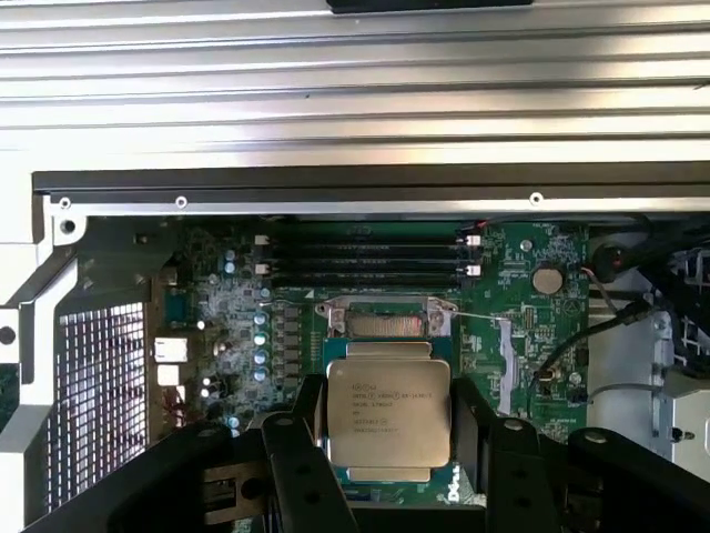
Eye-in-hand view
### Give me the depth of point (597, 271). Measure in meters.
0.284m.

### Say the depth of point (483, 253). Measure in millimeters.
314mm.

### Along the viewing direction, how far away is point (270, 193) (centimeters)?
17.0cm.

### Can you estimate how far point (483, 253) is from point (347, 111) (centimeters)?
15.1cm.

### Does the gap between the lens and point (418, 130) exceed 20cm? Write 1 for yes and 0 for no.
1

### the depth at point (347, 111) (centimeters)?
34.1cm.

